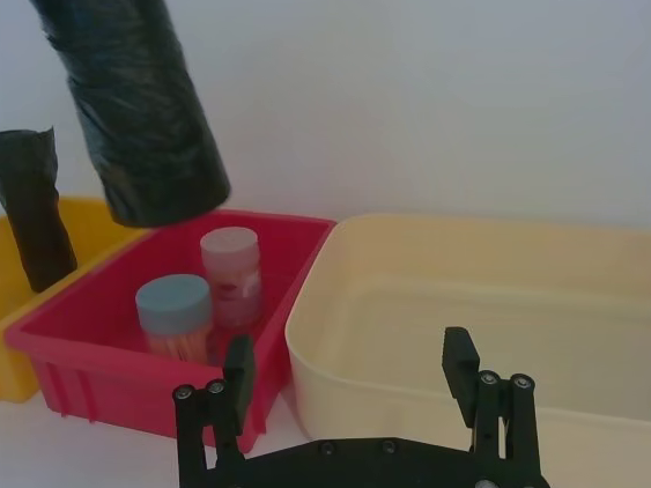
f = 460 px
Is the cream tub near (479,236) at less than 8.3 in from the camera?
No.
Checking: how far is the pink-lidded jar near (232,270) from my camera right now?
Looks like 14.9 in.
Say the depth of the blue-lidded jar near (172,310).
The blue-lidded jar near (172,310) sits about 11.6 in away.
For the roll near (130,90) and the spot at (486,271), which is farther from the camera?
The spot at (486,271) lies farther out.
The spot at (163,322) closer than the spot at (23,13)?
Yes.
